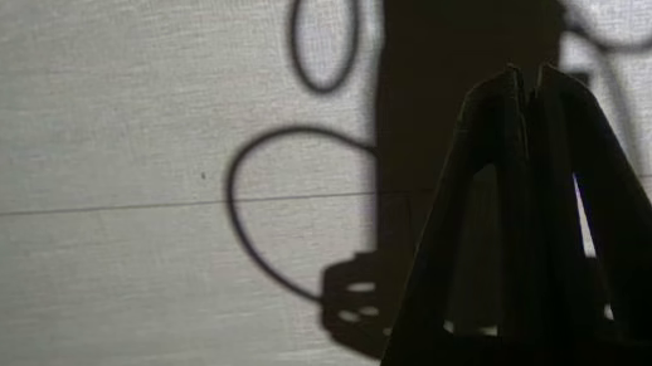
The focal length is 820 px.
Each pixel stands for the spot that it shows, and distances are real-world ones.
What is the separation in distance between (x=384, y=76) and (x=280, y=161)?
0.082 metres

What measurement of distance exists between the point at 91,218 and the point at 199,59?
0.130 m

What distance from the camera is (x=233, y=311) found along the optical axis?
0.543 meters

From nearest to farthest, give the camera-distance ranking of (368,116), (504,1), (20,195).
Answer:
1. (504,1)
2. (368,116)
3. (20,195)

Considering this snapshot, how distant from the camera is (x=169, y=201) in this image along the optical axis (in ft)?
1.681

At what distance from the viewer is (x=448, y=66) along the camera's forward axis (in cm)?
44.3

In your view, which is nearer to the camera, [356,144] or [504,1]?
[504,1]

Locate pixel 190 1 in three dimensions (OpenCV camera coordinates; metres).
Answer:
(-0.071, -0.098, 0.452)

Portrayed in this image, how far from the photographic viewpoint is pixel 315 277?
0.520m

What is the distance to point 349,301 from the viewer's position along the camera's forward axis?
1.719ft

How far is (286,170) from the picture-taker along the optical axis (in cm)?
48.9

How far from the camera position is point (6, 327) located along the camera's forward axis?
582 mm

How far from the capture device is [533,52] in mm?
431

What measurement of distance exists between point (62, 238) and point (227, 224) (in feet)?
0.346

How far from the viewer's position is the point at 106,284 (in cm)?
55.0

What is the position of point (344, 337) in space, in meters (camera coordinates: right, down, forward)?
(0.013, 0.098, 0.539)

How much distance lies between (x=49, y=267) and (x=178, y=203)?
0.101 meters

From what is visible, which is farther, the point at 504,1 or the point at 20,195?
the point at 20,195

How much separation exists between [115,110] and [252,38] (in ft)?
0.309

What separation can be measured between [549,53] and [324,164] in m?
0.144

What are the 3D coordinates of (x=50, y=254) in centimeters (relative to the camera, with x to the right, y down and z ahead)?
(-16.8, 4.3, 54.7)

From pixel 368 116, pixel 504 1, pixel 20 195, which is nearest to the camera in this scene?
pixel 504 1
